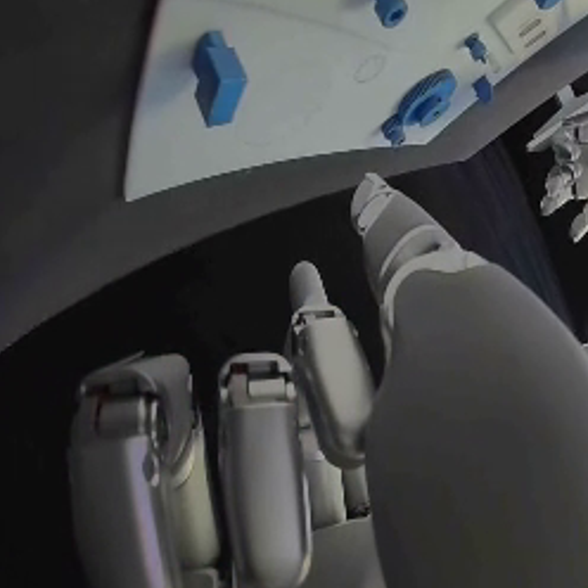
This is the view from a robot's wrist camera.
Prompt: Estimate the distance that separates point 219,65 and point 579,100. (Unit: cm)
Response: roughly 176.8 centimeters

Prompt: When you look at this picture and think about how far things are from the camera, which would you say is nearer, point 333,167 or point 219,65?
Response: point 219,65

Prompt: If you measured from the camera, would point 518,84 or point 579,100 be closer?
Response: point 518,84

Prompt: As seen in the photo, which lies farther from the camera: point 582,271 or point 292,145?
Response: point 582,271

